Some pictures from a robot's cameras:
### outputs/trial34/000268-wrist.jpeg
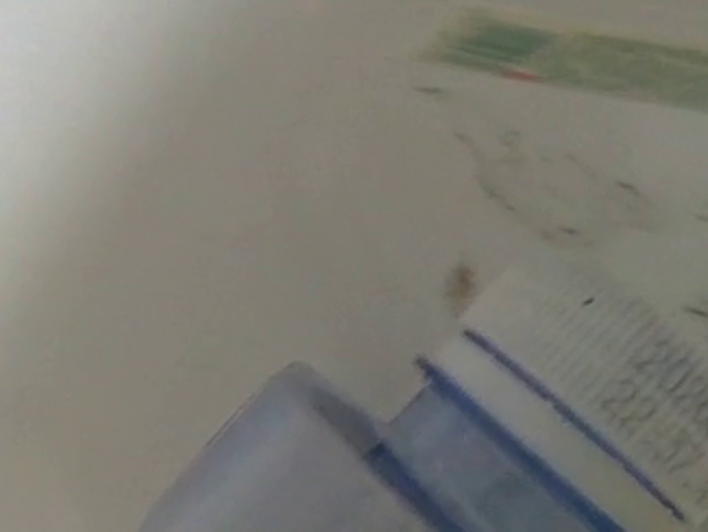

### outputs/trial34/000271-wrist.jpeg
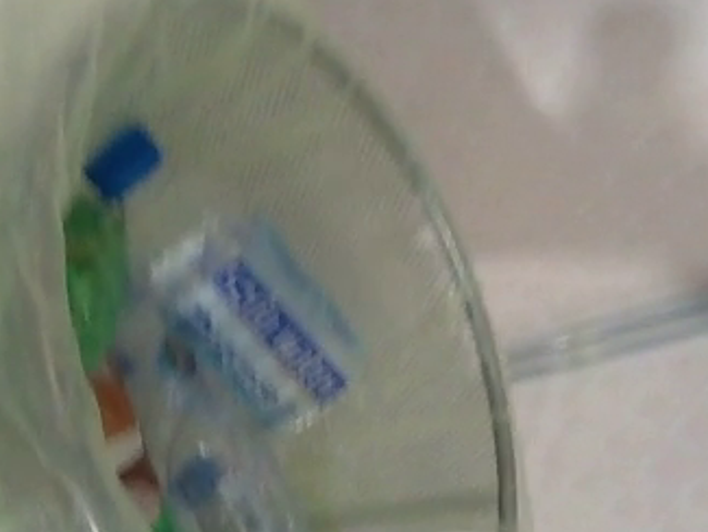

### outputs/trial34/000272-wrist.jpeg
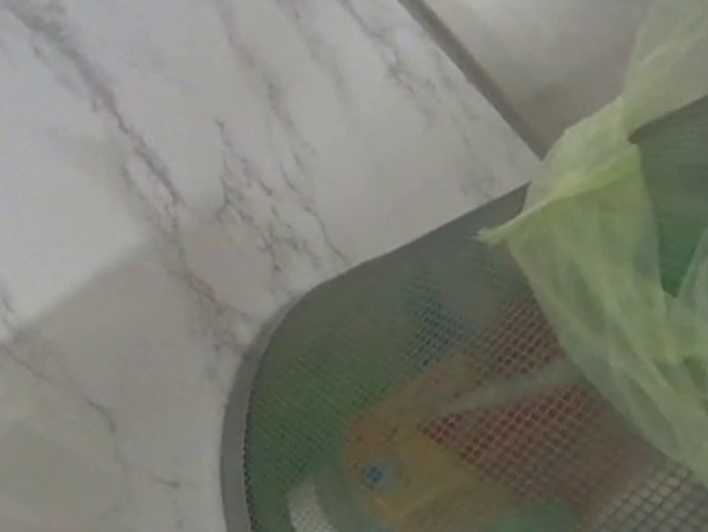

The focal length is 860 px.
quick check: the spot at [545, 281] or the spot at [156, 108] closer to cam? the spot at [545, 281]
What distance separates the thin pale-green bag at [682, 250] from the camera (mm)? 227 millimeters
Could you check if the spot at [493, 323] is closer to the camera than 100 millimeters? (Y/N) N
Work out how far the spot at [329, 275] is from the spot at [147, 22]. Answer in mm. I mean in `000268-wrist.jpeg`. 43 millimeters
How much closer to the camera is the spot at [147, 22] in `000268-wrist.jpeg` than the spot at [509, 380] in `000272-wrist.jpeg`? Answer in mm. 149 millimeters
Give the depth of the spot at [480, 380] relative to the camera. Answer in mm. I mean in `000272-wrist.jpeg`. 277 millimeters
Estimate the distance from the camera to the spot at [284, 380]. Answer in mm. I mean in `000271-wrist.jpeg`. 363 millimeters
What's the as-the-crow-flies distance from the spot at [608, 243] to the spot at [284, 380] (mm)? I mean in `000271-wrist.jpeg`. 511 millimeters
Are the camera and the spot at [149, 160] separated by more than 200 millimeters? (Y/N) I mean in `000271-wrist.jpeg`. Y
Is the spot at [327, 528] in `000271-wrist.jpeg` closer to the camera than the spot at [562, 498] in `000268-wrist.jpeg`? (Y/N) N
